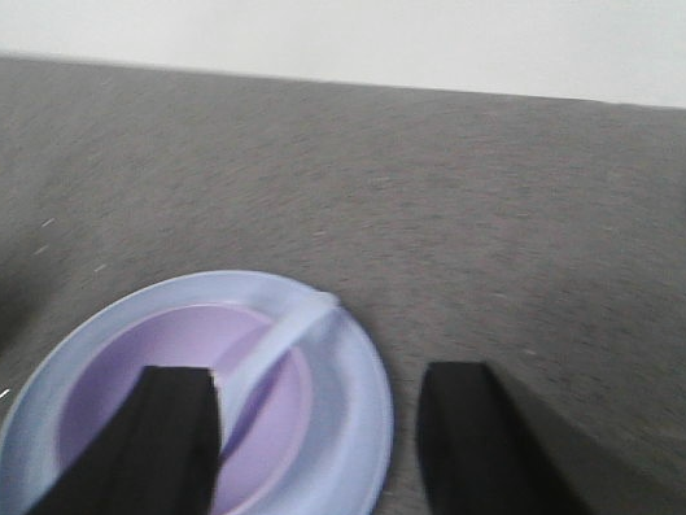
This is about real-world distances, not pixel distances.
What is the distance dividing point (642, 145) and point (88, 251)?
471mm

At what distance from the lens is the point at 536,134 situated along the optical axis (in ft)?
1.900

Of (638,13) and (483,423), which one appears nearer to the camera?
(483,423)

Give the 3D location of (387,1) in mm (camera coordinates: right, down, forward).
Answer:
(40, -234, 585)

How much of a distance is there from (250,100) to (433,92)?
0.184 m

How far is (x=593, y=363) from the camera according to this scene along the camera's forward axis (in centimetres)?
41.3

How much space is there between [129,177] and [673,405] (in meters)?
0.459

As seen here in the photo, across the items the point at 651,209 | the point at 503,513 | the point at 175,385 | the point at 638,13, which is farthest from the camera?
the point at 638,13

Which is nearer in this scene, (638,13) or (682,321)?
(682,321)

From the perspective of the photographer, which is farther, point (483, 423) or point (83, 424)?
point (83, 424)

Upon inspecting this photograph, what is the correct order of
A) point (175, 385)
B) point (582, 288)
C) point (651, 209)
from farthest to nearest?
1. point (651, 209)
2. point (582, 288)
3. point (175, 385)

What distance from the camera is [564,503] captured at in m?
0.077

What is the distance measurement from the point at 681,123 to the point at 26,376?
0.567m

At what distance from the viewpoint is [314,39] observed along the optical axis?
631 millimetres

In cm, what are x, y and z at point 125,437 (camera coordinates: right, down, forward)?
(-3.1, 2.6, 9.1)

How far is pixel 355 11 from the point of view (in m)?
0.598

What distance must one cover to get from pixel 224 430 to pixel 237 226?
0.200 m

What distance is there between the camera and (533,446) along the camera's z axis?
0.294 feet

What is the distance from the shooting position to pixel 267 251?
50.0 cm

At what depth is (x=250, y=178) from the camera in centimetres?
56.3

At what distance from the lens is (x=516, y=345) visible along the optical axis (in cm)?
42.6

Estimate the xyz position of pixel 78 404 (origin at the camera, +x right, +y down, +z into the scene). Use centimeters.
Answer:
(-14.9, 8.2, 36.0)

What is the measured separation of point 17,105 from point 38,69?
0.242 ft
